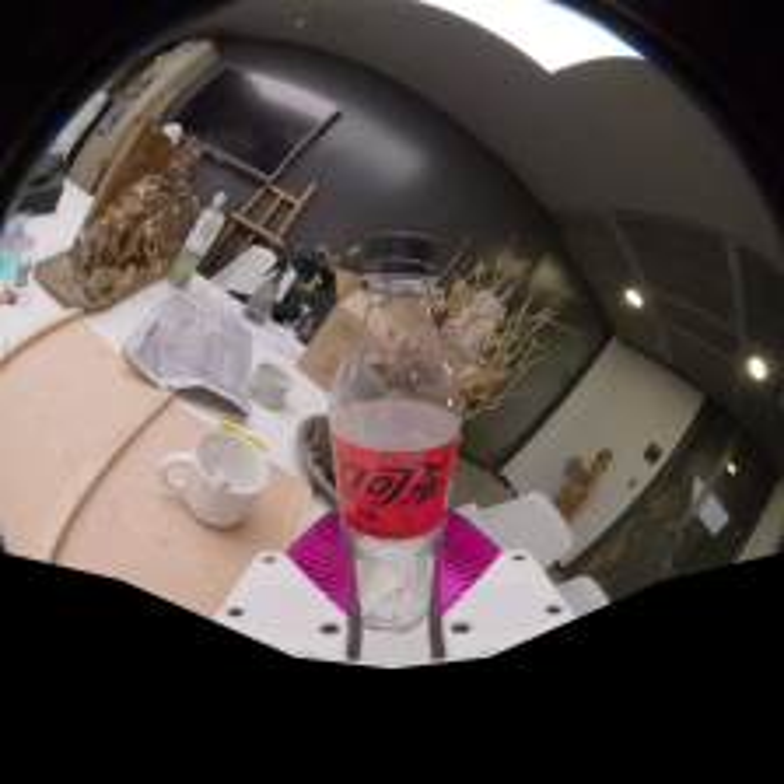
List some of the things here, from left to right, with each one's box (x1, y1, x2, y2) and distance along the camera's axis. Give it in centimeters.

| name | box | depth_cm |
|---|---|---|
| white mug | [161, 430, 270, 528] | 33.9 |
| small gray cup | [248, 364, 294, 410] | 55.1 |
| cardboard box | [298, 290, 368, 392] | 77.6 |
| clear plastic water bottle | [329, 231, 462, 630] | 9.1 |
| white chair | [472, 494, 574, 570] | 114.2 |
| bronze sculpture | [553, 448, 612, 522] | 268.2 |
| white chair | [556, 578, 609, 616] | 68.5 |

